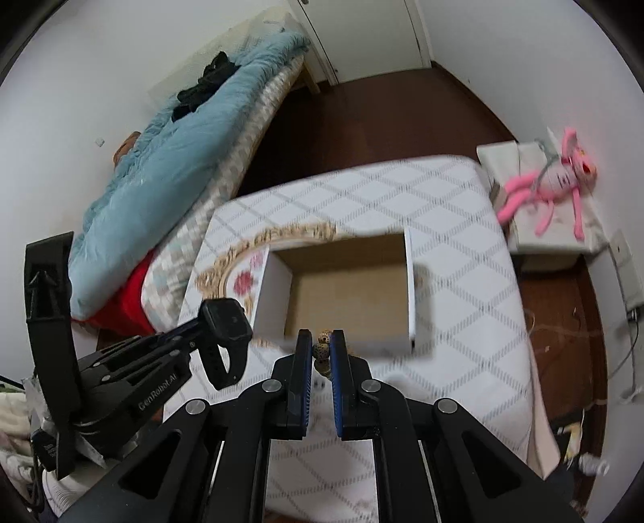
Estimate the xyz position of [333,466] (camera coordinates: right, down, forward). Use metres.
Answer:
(0.016, 0.229, 0.229)

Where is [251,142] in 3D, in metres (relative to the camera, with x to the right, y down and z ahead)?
(-0.242, -0.462, 0.764)

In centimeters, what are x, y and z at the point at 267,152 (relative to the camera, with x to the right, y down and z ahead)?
(-34.6, -80.1, 148.0)

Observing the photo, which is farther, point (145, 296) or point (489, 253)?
point (145, 296)

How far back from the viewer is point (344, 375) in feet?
0.276

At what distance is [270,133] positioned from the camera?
1.622 metres

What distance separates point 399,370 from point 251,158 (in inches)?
31.01

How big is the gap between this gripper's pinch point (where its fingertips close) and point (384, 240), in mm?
187

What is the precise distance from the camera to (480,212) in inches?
11.94

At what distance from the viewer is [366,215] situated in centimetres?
37.9

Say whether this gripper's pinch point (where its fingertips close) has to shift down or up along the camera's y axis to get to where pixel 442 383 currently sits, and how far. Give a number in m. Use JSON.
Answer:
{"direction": "down", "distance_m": 0.086}

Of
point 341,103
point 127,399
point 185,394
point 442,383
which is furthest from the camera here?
point 341,103

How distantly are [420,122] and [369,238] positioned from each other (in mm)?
1253

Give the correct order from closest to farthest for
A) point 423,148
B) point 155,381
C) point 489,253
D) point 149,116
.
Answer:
1. point 155,381
2. point 489,253
3. point 423,148
4. point 149,116

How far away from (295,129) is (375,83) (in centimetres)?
83.2

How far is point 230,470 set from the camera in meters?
0.041

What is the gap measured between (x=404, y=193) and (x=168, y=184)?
0.536m

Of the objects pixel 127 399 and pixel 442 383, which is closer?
pixel 127 399

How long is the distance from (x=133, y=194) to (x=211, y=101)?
0.585 metres

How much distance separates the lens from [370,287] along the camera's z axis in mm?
319

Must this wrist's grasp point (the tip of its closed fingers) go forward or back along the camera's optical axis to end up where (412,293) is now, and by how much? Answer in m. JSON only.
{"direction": "forward", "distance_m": 0.097}

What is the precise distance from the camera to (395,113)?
1.230m

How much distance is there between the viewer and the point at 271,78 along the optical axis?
985 millimetres

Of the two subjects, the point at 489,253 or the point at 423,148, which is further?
the point at 423,148

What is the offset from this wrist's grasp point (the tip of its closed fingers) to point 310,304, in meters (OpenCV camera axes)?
(-0.014, 0.007, 0.213)

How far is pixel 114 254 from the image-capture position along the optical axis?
436 mm

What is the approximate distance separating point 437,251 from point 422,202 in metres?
0.090
